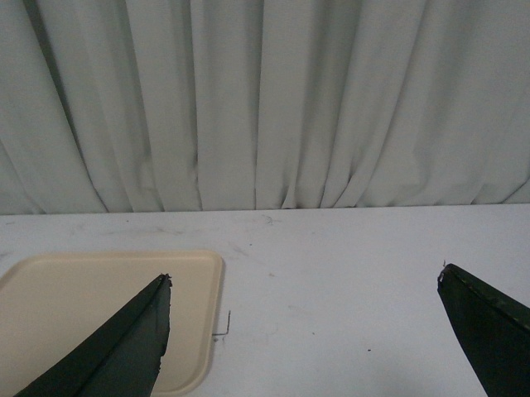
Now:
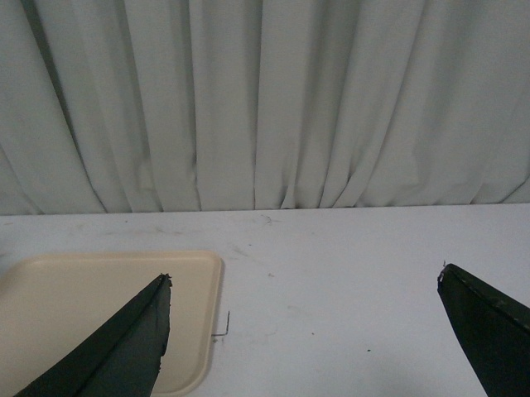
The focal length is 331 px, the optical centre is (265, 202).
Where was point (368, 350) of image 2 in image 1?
[369, 350]
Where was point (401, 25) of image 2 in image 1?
[402, 25]
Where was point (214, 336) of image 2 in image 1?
[214, 335]
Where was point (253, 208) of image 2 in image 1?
[254, 207]
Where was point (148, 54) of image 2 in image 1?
[150, 54]
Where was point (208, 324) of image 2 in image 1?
[208, 324]
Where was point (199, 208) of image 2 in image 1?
[200, 208]
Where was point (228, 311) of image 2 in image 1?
[229, 310]
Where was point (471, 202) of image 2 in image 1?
[472, 202]
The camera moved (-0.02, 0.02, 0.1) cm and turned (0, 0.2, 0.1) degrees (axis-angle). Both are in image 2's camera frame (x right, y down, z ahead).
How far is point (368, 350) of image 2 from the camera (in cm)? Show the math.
Match in image 1: (369, 350)
Lens distortion: small
Without the rotation = (369, 350) rotated by (0, -0.2, -0.1) degrees = (368, 350)
Shift in x = 368 - 368 = 0 px, too small to triangulate
Depth by eye ≈ 36.8 cm
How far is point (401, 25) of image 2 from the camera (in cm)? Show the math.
Match in image 1: (402, 25)
Lens distortion: small
Without the rotation = (402, 25) rotated by (0, -0.2, -0.1) degrees = (400, 25)
Shift in x = 400 - 401 = -1 px, too small to triangulate
Depth by eye ≈ 42.0 cm
